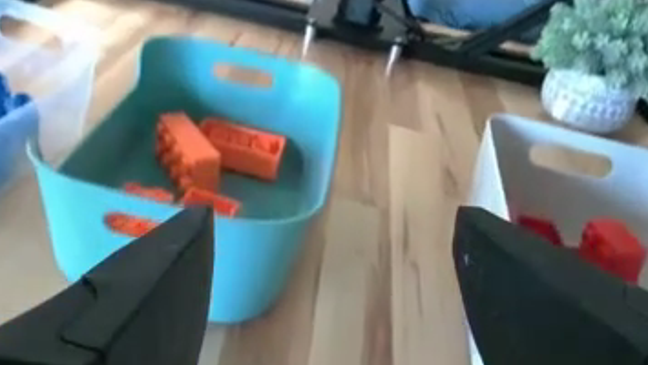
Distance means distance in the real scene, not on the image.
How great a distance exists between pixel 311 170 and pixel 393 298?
0.109 m

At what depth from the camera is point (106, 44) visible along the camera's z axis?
56.9cm

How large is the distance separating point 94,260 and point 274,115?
0.633 ft

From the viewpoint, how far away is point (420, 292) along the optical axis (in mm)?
363

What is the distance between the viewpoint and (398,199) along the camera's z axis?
444 millimetres

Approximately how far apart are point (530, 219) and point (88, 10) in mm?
515

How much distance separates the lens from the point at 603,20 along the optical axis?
0.589 m

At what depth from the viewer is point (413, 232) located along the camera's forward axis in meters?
0.414

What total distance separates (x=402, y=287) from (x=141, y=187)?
173mm

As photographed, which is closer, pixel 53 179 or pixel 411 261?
pixel 53 179

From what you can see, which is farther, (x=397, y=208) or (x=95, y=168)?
(x=397, y=208)

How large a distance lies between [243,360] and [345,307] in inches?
2.77

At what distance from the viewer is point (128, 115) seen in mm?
394

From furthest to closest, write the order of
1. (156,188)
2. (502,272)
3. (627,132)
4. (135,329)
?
(627,132) > (156,188) > (502,272) > (135,329)

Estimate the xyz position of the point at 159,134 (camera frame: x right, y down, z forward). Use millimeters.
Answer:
(-112, -33, 394)

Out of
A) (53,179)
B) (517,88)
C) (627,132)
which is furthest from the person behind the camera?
(517,88)

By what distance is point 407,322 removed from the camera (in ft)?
1.114

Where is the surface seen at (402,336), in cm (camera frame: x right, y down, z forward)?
(4.2, 8.2, 32.9)

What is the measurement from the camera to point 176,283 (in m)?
0.080

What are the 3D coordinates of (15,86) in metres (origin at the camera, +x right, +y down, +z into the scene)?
(-0.239, -0.074, 0.440)

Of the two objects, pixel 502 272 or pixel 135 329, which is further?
pixel 502 272

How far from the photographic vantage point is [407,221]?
0.424 metres

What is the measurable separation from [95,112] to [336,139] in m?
0.220
